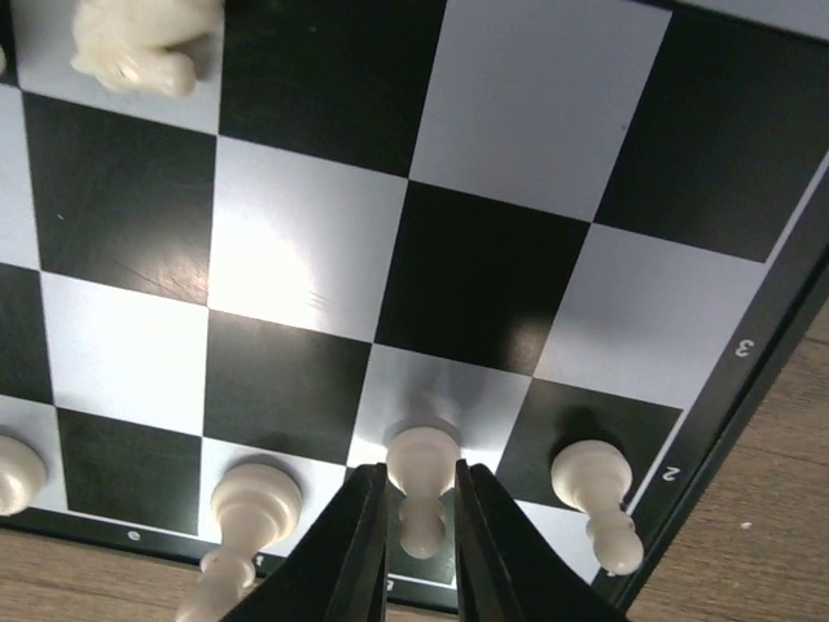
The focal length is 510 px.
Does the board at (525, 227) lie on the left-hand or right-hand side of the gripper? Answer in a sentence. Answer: With respect to the fingers, the board at (525, 227) is located on the right.
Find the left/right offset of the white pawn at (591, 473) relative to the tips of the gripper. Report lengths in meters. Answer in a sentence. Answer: The sideways correction needed to align the end effector with the white pawn at (591, 473) is 0.034 m to the right.
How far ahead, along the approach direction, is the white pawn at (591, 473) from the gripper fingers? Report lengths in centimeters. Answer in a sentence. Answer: The white pawn at (591, 473) lies ahead of the gripper tips, along the gripper axis, by 0.5 cm.
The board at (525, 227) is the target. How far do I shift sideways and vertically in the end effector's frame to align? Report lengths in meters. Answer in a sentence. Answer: The sideways and vertical offset from the gripper's axis to the board at (525, 227) is 0.017 m to the right and 0.048 m up.
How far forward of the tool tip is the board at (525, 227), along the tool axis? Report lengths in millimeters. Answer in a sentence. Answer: Depth-wise, along the approach, the board at (525, 227) lies in front of the fingers by 12 mm.
